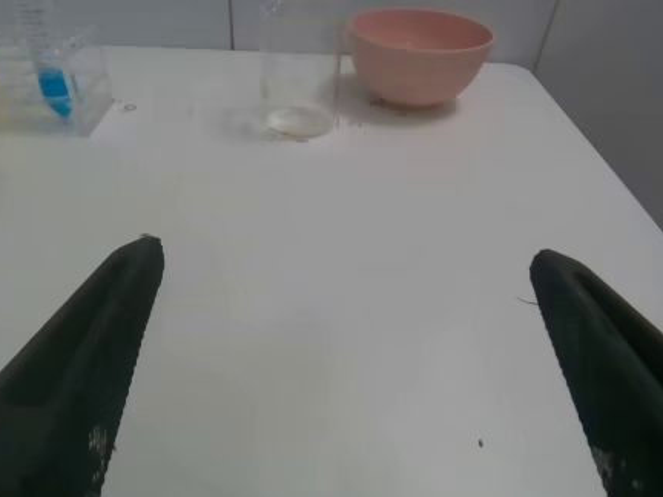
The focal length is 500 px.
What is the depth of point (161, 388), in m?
0.259
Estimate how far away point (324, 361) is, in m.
0.276
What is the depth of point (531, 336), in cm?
29.5
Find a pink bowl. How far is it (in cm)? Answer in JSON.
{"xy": [405, 54], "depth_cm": 45.5}
